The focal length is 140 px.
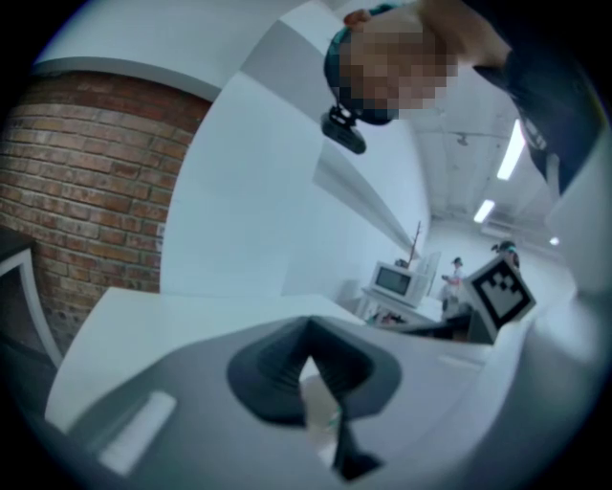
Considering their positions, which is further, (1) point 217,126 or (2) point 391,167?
(2) point 391,167

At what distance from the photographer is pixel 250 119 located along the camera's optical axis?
1.088ft

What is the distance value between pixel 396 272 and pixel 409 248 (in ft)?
8.00

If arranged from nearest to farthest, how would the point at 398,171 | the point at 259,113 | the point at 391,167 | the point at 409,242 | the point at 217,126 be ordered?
the point at 217,126
the point at 259,113
the point at 391,167
the point at 398,171
the point at 409,242

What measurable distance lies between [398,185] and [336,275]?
3.494 feet

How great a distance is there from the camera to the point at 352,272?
1.26 m

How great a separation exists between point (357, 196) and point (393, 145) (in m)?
0.65

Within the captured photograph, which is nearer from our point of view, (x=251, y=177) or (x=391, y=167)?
(x=251, y=177)

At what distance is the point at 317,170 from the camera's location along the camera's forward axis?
756 millimetres

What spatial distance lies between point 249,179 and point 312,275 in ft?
2.26

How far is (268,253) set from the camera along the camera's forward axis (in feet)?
1.57

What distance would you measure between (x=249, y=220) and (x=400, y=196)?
1518mm

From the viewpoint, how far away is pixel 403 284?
36.79 inches

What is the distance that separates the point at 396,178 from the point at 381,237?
2.164 ft

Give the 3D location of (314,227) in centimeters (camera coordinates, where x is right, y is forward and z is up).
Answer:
(4.1, 83.0, 9.7)

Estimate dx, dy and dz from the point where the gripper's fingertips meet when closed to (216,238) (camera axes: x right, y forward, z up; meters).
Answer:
(-0.260, 0.255, 0.068)

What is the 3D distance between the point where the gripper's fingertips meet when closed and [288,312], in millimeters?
404

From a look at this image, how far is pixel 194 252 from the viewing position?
333mm

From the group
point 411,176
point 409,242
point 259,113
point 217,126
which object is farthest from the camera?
point 409,242

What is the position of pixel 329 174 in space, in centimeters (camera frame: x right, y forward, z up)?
(13.5, 81.6, 41.9)

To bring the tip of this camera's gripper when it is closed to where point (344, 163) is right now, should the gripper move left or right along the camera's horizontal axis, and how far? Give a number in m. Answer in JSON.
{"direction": "right", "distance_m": 0.196}

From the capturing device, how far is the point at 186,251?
0.32 m

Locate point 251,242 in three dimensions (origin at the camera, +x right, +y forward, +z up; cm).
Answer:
(-17.4, 43.3, 0.5)

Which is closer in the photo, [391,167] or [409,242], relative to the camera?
[391,167]

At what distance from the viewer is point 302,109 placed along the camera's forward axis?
414 mm

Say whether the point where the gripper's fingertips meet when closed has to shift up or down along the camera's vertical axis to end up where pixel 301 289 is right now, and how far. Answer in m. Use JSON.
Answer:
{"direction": "down", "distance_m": 0.233}

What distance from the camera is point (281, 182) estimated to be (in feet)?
1.48
